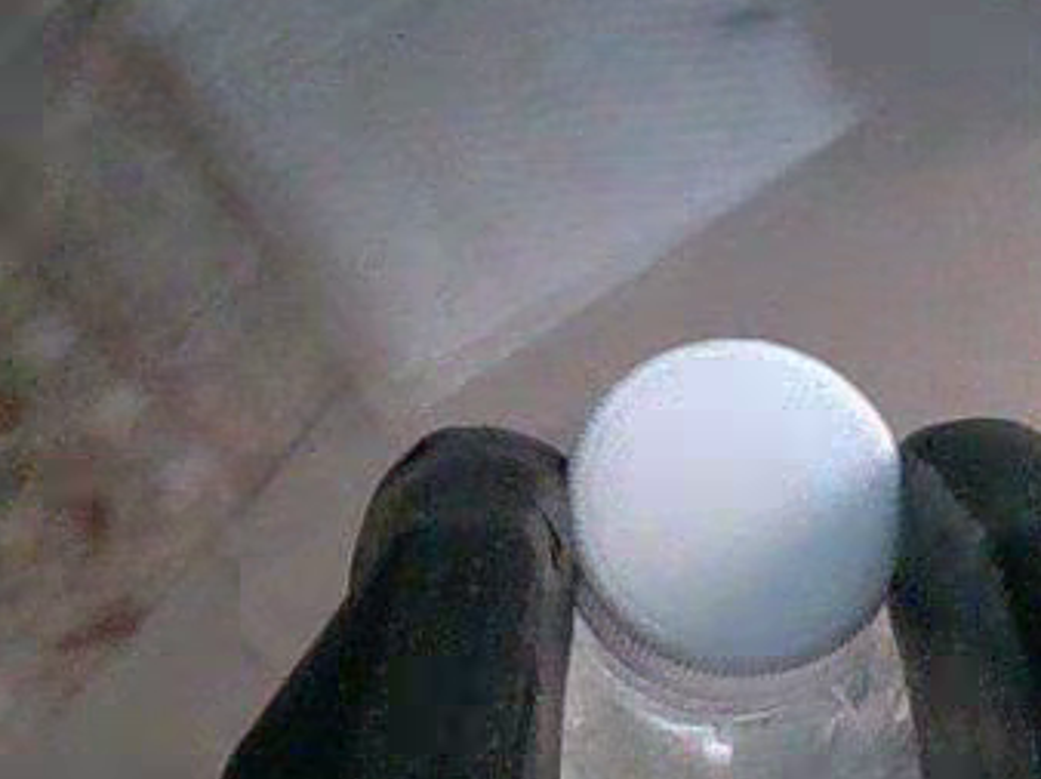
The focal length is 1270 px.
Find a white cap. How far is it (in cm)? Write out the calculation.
Pixel: (734, 469)
Edges: (734, 340), (734, 672)
Span in pixels = 672 - 340 = 332 px
True span ≈ 2.6 cm
Distance = focal length * true span / span in pixels = 1270 * 2.6 / 332 = 9.9 cm
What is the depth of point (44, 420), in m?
0.67
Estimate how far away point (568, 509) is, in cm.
9.2
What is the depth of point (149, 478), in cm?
66.2
